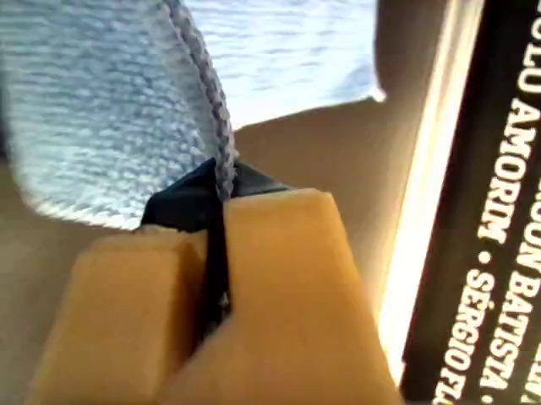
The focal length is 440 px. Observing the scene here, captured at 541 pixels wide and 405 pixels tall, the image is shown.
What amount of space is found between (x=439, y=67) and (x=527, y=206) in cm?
16.7

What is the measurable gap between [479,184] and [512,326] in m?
0.158

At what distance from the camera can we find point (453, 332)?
51.8 cm

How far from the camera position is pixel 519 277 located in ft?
1.498

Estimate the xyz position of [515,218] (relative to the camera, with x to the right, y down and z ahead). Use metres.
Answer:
(0.249, -0.001, 0.450)

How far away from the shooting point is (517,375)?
47.5cm

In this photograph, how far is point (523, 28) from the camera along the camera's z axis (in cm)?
41.3

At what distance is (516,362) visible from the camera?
1.552 ft

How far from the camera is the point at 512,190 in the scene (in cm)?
44.7

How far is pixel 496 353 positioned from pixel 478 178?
7.84 inches

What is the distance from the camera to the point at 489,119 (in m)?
0.451

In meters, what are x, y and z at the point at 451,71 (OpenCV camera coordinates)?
(0.172, -0.145, 0.423)

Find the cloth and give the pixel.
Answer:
(85, 101)

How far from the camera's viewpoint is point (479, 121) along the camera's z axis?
1.501ft
